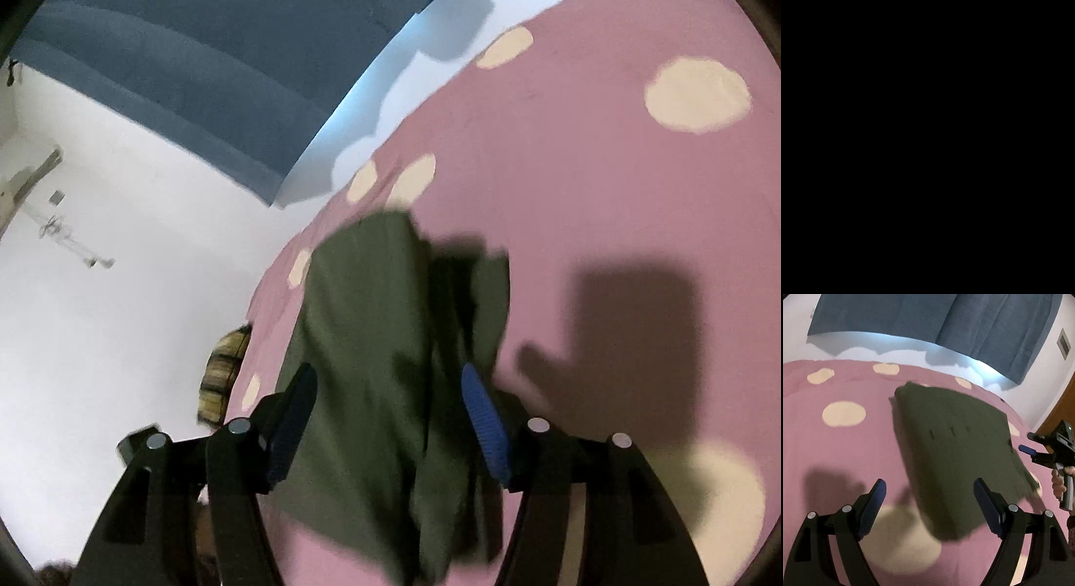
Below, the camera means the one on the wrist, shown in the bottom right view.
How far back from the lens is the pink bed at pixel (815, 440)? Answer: It's 182 mm away.
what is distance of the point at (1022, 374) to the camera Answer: Around 811 mm.
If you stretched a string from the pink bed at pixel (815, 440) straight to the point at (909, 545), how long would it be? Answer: ~224 mm
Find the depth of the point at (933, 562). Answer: That's 121 mm.
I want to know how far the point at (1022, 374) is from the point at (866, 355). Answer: Close to 1089 mm.
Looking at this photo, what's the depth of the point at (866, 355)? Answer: The depth is 591 mm.
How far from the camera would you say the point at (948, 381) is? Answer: Approximately 564 mm.
